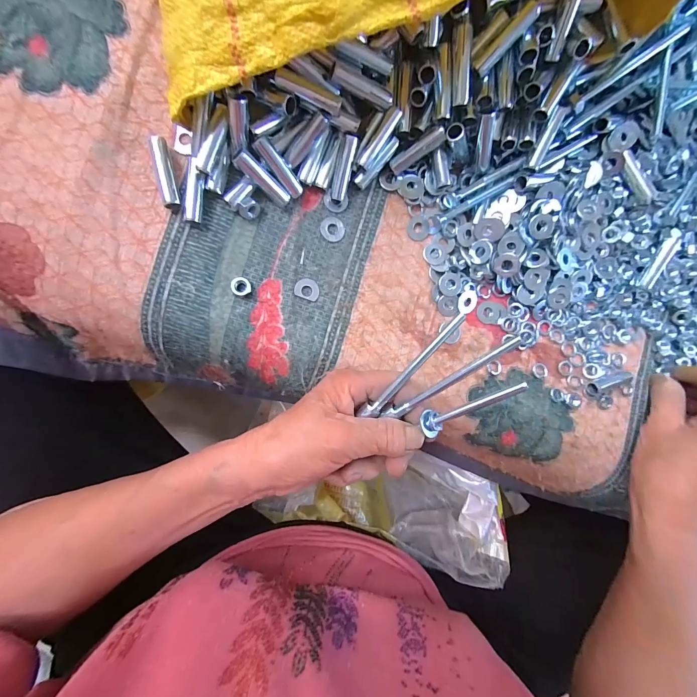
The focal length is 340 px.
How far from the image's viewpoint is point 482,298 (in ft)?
0.918

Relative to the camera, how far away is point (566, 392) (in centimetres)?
29.2

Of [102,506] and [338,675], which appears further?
[102,506]

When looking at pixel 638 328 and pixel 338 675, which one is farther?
pixel 638 328

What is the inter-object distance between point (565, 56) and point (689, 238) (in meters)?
0.184

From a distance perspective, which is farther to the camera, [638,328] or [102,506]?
[638,328]

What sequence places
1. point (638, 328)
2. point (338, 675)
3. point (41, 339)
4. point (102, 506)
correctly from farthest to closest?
point (638, 328) > point (41, 339) > point (102, 506) > point (338, 675)

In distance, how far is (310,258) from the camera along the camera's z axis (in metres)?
0.253

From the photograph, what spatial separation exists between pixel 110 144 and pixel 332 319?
0.593 ft

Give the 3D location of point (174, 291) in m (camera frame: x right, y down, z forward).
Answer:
(-0.119, -0.039, 0.230)

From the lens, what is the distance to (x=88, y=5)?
21.1 cm

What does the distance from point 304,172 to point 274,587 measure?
11.29 inches

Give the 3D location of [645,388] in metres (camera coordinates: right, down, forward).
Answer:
(0.268, 0.037, 0.303)

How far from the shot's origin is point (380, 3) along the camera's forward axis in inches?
6.44

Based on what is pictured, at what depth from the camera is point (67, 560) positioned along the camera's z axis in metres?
0.196

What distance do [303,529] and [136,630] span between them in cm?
15.7

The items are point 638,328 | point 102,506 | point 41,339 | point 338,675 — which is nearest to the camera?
point 338,675

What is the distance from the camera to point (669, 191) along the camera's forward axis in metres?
0.270

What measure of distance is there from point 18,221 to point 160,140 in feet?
0.330

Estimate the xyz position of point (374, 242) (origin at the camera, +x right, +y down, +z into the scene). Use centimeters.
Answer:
(2.1, -8.3, 26.3)

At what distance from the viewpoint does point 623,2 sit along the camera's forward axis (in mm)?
225

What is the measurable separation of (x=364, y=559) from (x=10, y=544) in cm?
25.5

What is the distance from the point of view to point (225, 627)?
190mm
